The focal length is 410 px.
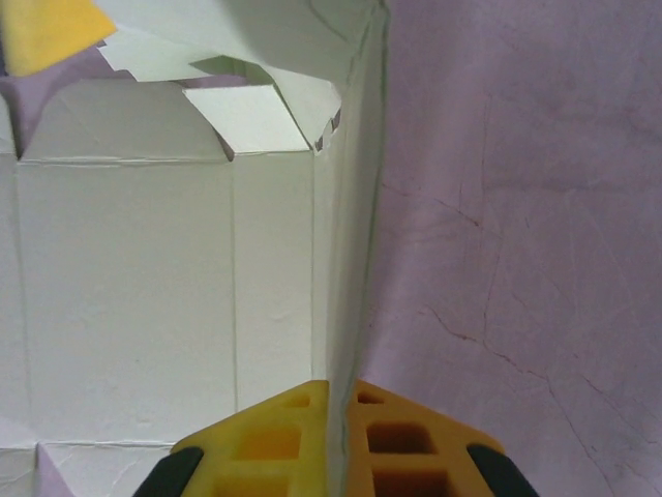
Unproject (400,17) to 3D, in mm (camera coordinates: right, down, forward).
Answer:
(34, -105, 181)

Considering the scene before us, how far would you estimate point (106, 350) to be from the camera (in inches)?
7.85

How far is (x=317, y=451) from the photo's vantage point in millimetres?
62

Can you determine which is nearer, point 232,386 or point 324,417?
point 324,417

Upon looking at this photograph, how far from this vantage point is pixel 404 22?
182 millimetres

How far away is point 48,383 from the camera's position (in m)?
0.202

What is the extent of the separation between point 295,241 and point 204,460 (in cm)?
13.4

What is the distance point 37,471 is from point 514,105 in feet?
0.967

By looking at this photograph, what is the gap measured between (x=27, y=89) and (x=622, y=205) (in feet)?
0.927

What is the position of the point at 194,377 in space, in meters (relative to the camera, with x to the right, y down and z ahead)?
(-0.064, 0.062, 0.199)

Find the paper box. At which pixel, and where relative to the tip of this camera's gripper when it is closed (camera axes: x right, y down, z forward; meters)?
(156,291), offset (-0.083, -0.015, 0.103)

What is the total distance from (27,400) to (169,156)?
14.3cm

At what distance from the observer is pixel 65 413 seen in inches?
7.99

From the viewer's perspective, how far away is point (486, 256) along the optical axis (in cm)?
19.0

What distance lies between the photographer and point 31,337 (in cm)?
20.0

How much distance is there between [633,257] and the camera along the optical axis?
188 millimetres

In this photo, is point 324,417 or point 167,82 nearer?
point 324,417
